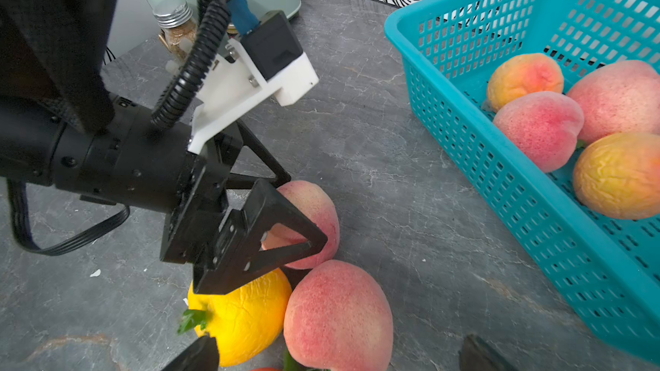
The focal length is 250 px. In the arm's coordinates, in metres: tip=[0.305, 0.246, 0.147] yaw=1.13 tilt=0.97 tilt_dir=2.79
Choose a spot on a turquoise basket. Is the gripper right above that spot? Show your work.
Turquoise basket: pixel (577, 6)
Going straight down, the gripper lands at: (353, 322)
Offset right in the image: about 0.270 m
Offset up in the image: about 0.313 m
Image right, in the arm's axes = (cos(yaw), sin(yaw)) = (cos(1.13), sin(1.13)) = (0.427, 0.904)
Image up, in the arm's axes = (-sin(yaw), cos(yaw)) = (-0.904, 0.427)
Move = offset right * image right + offset up * image up = 0.270 * (0.427, 0.904) + 0.313 * (-0.904, 0.427) = (-0.168, 0.378) m
Goal = tip + move = (0.305, 0.246) + (-0.168, 0.378) = (0.137, 0.624) m
Distance to move = sqrt((-0.168)^2 + 0.378^2) = 0.414 m
Lined up (within 0.02 m)? 0.414 >= 0.02, so no
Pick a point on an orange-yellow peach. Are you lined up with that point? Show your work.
Orange-yellow peach: pixel (529, 73)
Going straight down, the gripper lands at: (353, 322)
Offset right in the image: about 0.182 m
Offset up in the image: about 0.213 m
Image right, in the arm's axes = (cos(yaw), sin(yaw)) = (cos(1.13), sin(1.13)) = (0.427, 0.904)
Image up, in the arm's axes = (-sin(yaw), cos(yaw)) = (-0.904, 0.427)
Move = offset right * image right + offset up * image up = 0.182 * (0.427, 0.904) + 0.213 * (-0.904, 0.427) = (-0.115, 0.255) m
Goal = tip + move = (0.305, 0.246) + (-0.115, 0.255) = (0.190, 0.501) m
Distance to move = sqrt((-0.115)^2 + 0.255^2) = 0.280 m
Lined up (within 0.02 m)? 0.280 >= 0.02, so no
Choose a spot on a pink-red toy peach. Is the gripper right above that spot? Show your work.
Pink-red toy peach: pixel (541, 120)
Going straight down, the gripper lands at: (353, 322)
Offset right in the image: about 0.162 m
Offset up in the image: about 0.143 m
Image right, in the arm's axes = (cos(yaw), sin(yaw)) = (cos(1.13), sin(1.13)) = (0.427, 0.904)
Image up, in the arm's axes = (-sin(yaw), cos(yaw)) = (-0.904, 0.427)
Move = offset right * image right + offset up * image up = 0.162 * (0.427, 0.904) + 0.143 * (-0.904, 0.427) = (-0.060, 0.208) m
Goal = tip + move = (0.305, 0.246) + (-0.060, 0.208) = (0.245, 0.454) m
Distance to move = sqrt((-0.060)^2 + 0.208^2) = 0.216 m
Lined up (within 0.02 m)? 0.216 >= 0.02, so no
